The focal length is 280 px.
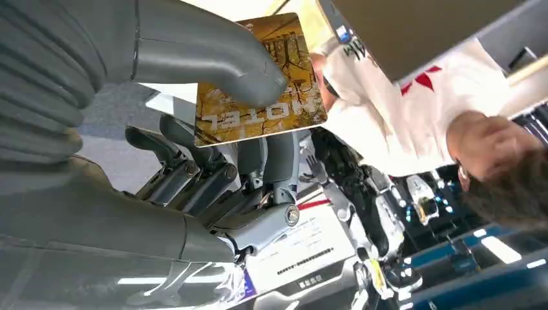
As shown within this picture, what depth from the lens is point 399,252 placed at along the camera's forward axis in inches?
75.73

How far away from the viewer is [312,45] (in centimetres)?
56.9

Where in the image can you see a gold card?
(301, 99)

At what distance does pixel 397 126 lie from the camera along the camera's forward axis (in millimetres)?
754

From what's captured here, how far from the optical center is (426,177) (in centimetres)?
395.2
